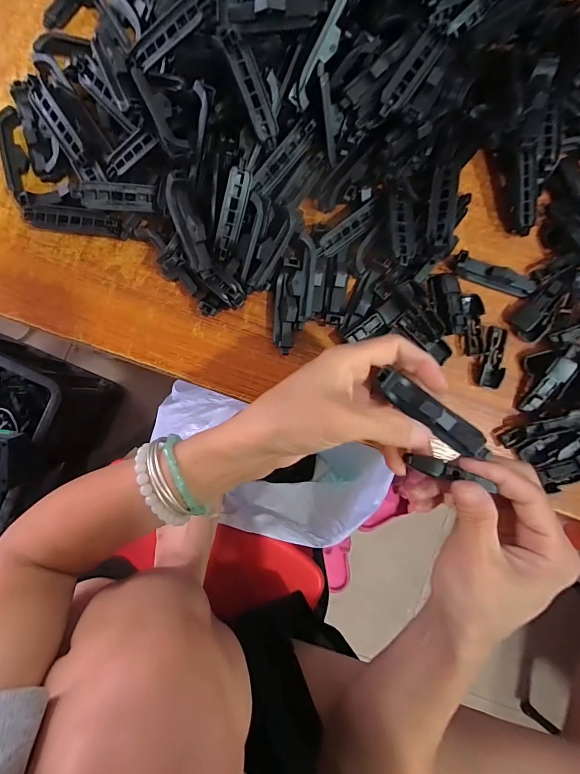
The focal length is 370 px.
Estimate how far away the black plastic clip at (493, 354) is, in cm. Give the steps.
Opposite edges: (497, 326), (488, 389)
Actual span ≈ 5.2 cm
Span in pixels = sqrt((497 - 488)^2 + (389 - 326)^2) = 64 px
Depth = focal length * actual span / span in pixels = 370 * 5.2 / 64 = 30.1 cm
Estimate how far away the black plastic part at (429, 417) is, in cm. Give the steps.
Opposite edges: (377, 375), (487, 456)
Actual span ≈ 8.2 cm
Span in pixels = sqrt((487 - 377)^2 + (456 - 375)^2) = 137 px
Depth = focal length * actual span / span in pixels = 370 * 8.2 / 137 = 22.1 cm
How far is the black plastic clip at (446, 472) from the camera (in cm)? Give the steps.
Opposite edges: (405, 458), (496, 489)
Actual span ≈ 5.7 cm
Span in pixels = sqrt((496 - 405)^2 + (489 - 458)^2) = 96 px
Depth = focal length * actual span / span in pixels = 370 * 5.7 / 96 = 22.0 cm
